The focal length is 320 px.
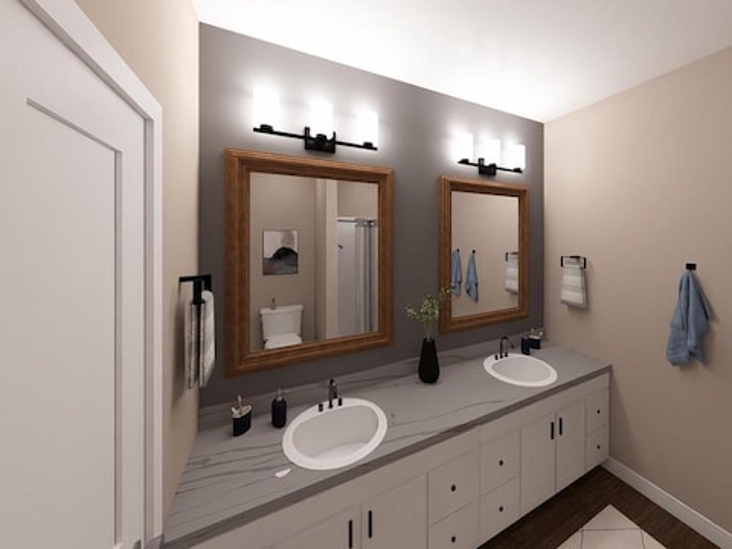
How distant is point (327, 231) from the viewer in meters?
1.77

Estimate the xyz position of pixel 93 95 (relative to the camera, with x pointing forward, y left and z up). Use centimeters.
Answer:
(72, 52, 35)

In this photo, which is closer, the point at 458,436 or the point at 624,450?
the point at 458,436

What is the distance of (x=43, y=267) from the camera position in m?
0.60

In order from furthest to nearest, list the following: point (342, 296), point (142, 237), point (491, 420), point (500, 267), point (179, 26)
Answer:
1. point (500, 267)
2. point (342, 296)
3. point (491, 420)
4. point (179, 26)
5. point (142, 237)

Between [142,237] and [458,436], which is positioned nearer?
[142,237]

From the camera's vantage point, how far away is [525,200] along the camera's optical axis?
89.7 inches

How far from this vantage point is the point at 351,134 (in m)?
1.81

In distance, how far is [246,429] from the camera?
1.50 metres

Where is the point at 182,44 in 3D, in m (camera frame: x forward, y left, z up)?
(1.29, 0.65, 0.84)

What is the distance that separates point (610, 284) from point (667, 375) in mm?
625

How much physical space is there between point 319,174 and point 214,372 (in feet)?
3.55

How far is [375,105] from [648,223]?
1779 mm

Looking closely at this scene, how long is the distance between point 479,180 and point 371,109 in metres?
0.87

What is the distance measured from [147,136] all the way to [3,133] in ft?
1.65

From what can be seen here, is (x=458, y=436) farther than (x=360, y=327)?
No

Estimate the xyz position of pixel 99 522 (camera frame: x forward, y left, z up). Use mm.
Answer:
(772, 545, -524)

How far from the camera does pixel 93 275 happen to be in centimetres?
75

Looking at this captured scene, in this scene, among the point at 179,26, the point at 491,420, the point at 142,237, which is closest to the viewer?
the point at 142,237

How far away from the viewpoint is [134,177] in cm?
91

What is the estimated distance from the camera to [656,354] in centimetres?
169

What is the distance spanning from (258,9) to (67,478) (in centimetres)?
169

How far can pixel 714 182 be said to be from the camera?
1.40m
